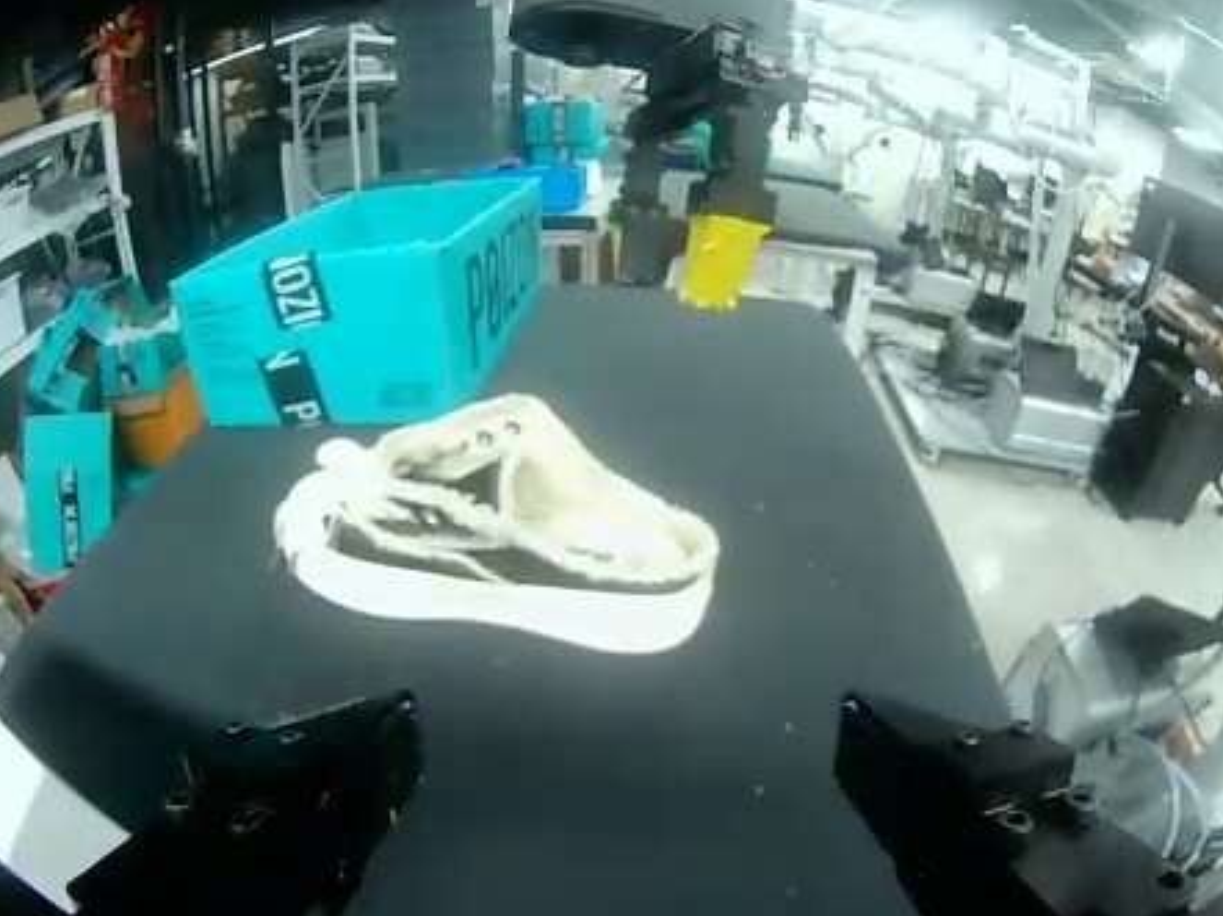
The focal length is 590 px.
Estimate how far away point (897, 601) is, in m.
0.333
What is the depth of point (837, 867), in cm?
20.7
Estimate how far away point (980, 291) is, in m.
1.972
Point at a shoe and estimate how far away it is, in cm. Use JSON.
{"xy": [477, 518], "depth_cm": 25.4}
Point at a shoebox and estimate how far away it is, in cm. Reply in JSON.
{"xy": [372, 311], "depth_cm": 41.4}
